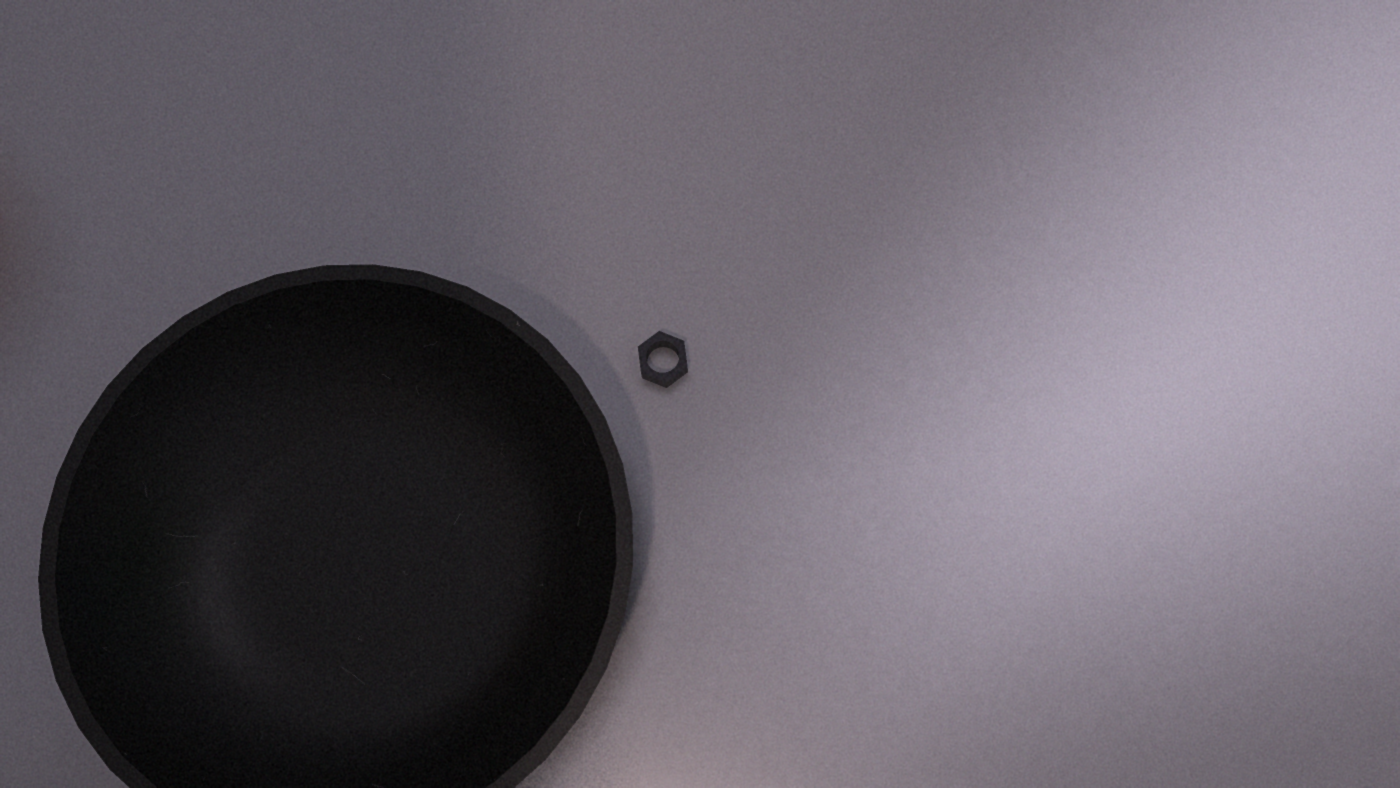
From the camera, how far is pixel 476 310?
0.794ft

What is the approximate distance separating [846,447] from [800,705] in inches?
2.07

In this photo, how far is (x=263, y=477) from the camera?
0.260 meters

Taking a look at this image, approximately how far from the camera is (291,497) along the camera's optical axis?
0.259 m

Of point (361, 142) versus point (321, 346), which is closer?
point (321, 346)

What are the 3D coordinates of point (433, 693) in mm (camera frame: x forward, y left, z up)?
(250, 51, -58)

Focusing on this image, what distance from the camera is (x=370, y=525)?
10.15 inches

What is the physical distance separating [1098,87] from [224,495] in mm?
203

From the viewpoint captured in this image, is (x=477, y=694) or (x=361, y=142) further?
(x=361, y=142)

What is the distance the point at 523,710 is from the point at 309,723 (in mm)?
44

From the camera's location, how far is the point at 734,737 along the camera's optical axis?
0.828 feet

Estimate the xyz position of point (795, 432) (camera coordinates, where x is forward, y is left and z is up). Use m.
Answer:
(0.266, -0.020, -0.008)

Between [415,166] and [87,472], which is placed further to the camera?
[415,166]

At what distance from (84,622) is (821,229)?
0.534ft

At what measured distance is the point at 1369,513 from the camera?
10.32 inches

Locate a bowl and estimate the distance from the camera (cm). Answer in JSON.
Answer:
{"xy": [337, 543], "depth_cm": 25.7}

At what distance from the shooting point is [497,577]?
0.255m

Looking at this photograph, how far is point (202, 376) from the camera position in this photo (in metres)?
0.248
